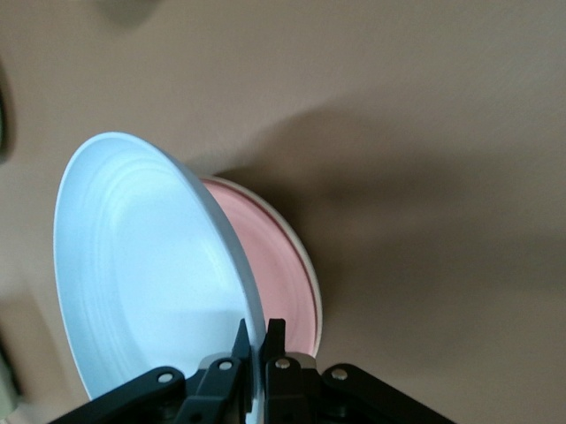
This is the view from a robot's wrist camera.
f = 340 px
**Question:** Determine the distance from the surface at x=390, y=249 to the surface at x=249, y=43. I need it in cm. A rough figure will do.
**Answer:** roughly 18 cm

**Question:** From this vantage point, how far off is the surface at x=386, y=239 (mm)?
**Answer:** Its depth is about 232 mm.

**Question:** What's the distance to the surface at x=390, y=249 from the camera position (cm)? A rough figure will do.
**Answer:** Roughly 23 cm from the viewpoint.

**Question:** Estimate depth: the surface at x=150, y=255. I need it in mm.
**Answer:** 215 mm, roughly.

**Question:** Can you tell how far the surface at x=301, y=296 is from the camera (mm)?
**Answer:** That's 239 mm.

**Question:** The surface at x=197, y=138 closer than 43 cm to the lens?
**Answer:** yes

